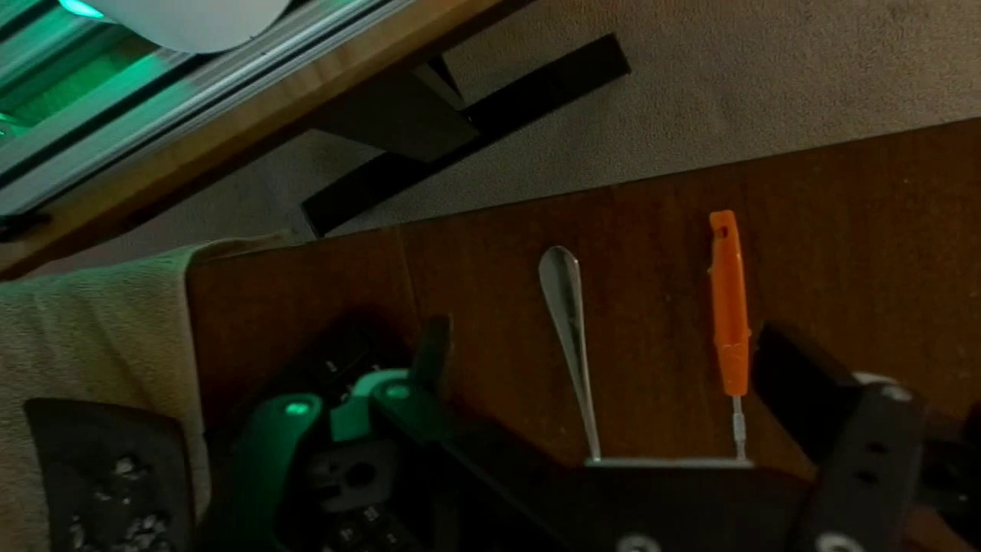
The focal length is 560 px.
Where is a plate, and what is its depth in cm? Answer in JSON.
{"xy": [108, 419], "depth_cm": 34.0}
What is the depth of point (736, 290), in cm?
31.6
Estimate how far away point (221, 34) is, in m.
0.327
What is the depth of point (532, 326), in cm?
34.1
